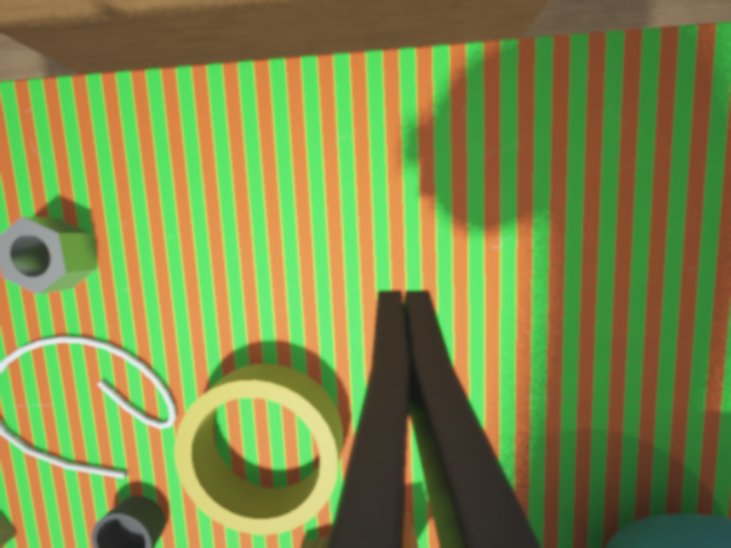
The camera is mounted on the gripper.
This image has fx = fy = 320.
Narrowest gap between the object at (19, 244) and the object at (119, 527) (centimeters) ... 14.4
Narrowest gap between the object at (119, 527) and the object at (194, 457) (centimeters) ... 4.7
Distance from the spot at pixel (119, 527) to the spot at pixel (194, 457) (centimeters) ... 9.9
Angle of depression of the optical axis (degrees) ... 83
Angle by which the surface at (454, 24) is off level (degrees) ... 90
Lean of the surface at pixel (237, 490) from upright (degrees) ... 0
